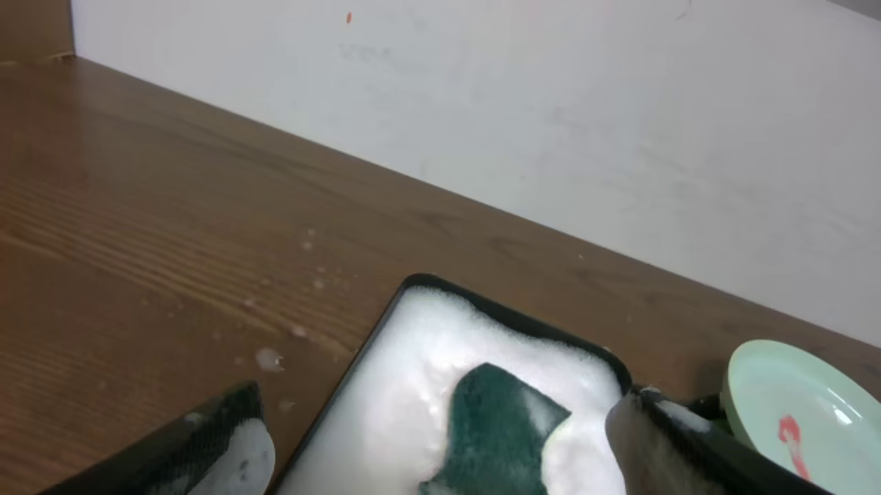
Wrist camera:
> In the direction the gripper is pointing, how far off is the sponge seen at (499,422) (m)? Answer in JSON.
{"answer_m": 0.128}
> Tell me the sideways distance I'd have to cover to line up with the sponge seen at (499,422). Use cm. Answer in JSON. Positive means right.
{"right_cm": 3.4}
